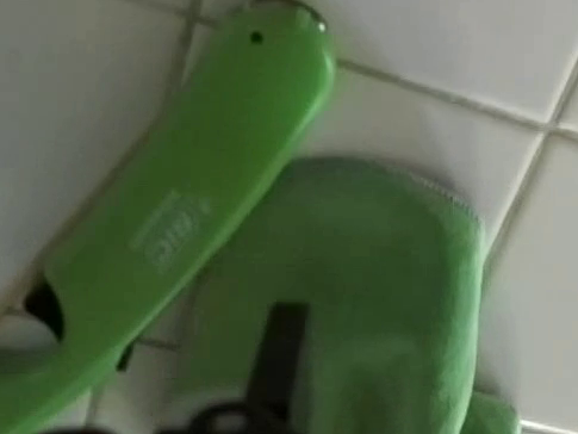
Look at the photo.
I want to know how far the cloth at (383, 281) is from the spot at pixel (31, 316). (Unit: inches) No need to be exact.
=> Around 5 inches
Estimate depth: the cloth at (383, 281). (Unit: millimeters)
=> Around 259 millimeters
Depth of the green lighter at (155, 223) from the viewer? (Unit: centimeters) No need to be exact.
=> Around 26 centimeters
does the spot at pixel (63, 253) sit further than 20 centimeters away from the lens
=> Yes
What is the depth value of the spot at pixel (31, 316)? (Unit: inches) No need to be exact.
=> Around 12 inches
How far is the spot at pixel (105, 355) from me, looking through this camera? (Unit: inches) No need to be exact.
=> Around 11 inches
